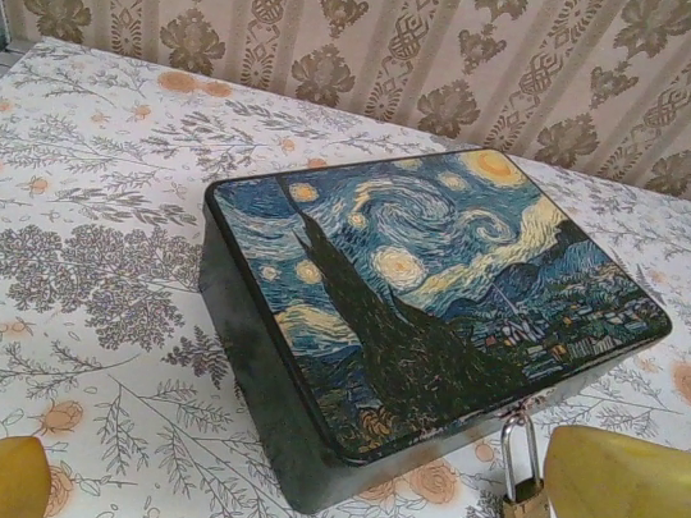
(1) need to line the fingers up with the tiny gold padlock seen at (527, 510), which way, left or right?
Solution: right
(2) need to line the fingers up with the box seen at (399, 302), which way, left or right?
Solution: right
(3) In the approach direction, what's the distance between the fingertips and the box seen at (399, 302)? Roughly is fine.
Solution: ~0.16 metres
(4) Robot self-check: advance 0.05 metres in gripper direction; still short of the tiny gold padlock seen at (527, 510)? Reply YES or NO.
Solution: YES
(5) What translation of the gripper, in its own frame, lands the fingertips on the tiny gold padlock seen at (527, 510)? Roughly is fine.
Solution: right: 0.13 metres, down: 0.17 metres, forward: 0.12 metres
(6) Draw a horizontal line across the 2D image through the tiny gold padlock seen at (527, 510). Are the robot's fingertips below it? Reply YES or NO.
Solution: NO
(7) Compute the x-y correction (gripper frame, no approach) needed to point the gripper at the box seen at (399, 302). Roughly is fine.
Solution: right: 0.06 metres, down: 0.06 metres
